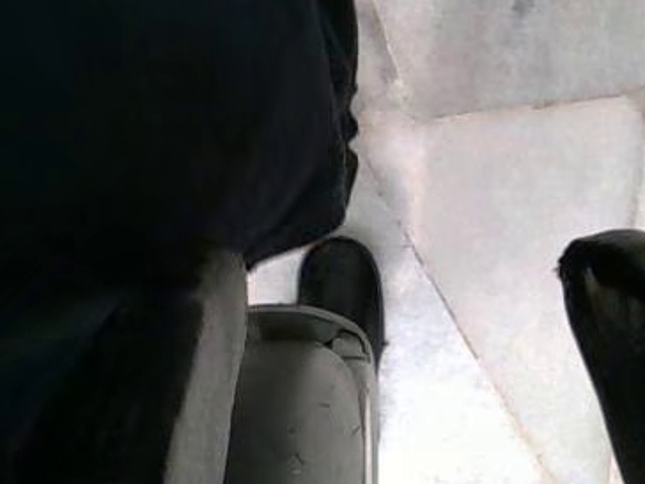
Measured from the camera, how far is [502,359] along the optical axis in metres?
0.62

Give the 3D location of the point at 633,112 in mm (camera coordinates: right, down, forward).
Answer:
(258, -108, 592)

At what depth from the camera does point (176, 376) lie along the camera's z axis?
68 mm

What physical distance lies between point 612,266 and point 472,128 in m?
0.53

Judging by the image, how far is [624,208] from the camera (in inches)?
23.70

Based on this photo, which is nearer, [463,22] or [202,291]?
[202,291]

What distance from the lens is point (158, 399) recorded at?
0.212 feet

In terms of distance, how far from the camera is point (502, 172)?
1.987 ft

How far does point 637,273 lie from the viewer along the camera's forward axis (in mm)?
84

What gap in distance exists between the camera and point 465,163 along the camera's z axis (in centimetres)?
60.7

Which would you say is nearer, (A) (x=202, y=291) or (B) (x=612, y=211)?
(A) (x=202, y=291)

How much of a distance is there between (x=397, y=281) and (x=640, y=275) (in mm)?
543

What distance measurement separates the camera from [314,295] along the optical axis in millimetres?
601

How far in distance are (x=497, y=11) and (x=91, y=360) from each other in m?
0.58

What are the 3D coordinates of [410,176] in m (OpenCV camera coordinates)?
(0.075, -0.058, 0.613)

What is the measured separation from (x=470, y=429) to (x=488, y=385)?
0.04m

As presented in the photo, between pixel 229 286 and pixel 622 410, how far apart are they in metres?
0.05

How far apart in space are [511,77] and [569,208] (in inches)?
4.74

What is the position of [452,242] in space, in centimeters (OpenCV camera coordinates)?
(11.1, -0.2, 61.6)

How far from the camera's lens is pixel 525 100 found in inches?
23.51
